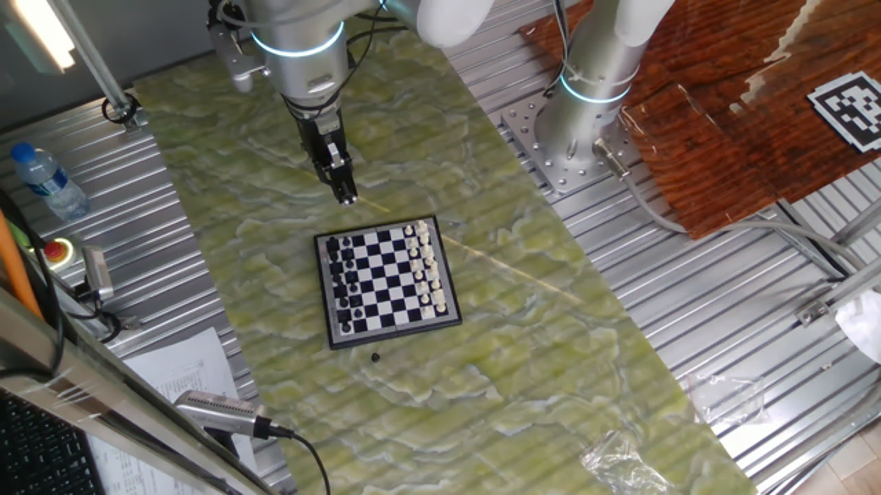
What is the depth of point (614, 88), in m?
1.057
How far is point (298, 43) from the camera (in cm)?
66.5
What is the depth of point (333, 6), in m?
0.657
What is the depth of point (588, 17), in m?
0.979
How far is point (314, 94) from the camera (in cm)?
73.7
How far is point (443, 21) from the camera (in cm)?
62.2
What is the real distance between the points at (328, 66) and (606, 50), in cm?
48.0
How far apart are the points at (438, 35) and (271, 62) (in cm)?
19.6
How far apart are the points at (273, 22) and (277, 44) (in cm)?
2.9
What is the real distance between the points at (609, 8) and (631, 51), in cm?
9.5
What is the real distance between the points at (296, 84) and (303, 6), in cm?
11.2
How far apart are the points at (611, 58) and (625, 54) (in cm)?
2.1
